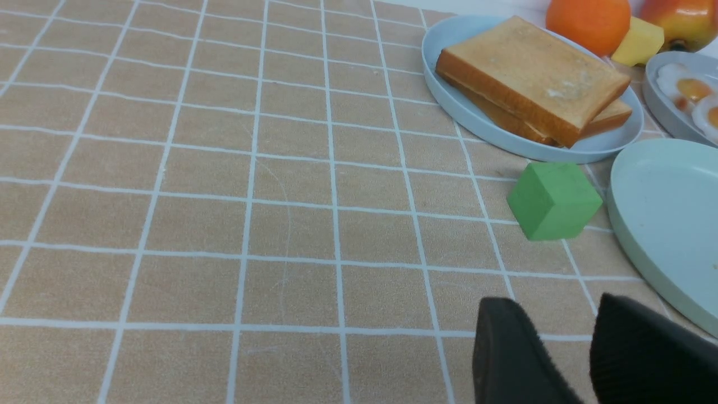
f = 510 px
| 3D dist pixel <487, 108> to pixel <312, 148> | 14.6 cm |
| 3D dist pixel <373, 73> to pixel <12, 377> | 29.9 cm |
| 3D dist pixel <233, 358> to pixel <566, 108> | 27.3 cm |
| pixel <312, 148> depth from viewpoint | 31.5 cm |
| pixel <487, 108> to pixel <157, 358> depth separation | 17.6 cm |
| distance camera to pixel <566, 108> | 35.1 cm |
